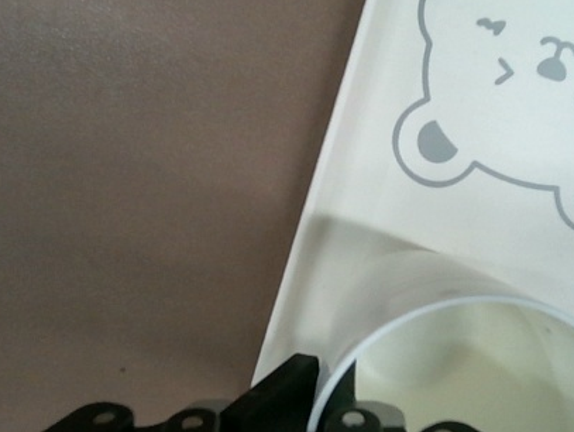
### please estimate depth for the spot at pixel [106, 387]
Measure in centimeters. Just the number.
21.8

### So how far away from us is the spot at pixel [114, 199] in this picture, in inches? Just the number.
8.1

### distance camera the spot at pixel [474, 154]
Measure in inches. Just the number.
7.4

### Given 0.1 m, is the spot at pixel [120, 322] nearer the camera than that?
no

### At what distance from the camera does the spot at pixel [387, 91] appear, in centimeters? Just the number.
18.8

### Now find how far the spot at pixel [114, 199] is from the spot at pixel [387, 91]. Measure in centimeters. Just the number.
10.5

